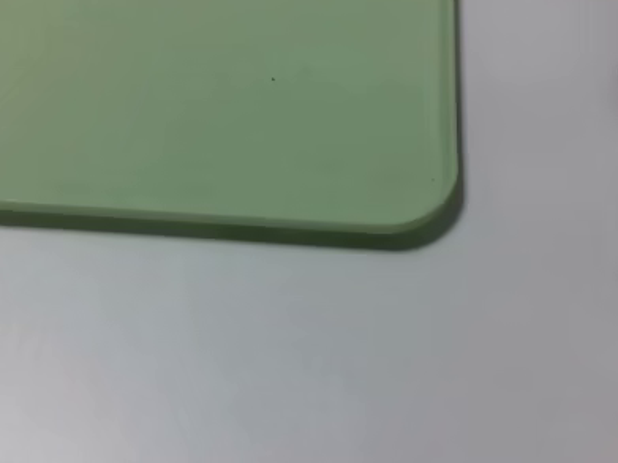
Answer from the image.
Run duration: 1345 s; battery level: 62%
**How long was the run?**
The run lasted 1345 s.

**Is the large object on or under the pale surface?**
On

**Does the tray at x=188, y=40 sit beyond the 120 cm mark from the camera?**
No.

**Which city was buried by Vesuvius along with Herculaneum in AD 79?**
Pompeii was buried along with Herculaneum.

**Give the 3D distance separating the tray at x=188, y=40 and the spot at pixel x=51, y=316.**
16.1 cm.

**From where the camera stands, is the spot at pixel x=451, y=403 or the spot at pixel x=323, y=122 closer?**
The spot at pixel x=451, y=403.

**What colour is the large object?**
The large object is green.

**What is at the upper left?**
It is a flat panel with a rounded corner, like a tray or board.

